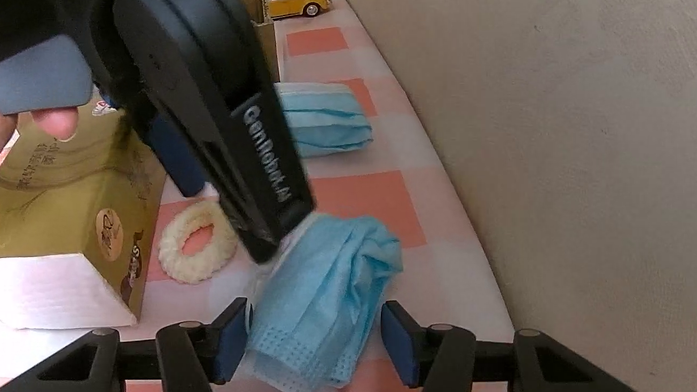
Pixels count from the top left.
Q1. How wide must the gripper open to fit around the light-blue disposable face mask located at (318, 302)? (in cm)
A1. That'd be about 4.3 centimetres.

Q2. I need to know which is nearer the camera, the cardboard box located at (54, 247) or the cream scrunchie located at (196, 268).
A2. The cardboard box is in front.

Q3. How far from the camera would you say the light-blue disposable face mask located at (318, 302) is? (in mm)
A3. Around 129 millimetres.

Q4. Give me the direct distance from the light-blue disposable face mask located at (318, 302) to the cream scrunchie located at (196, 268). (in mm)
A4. 94 millimetres

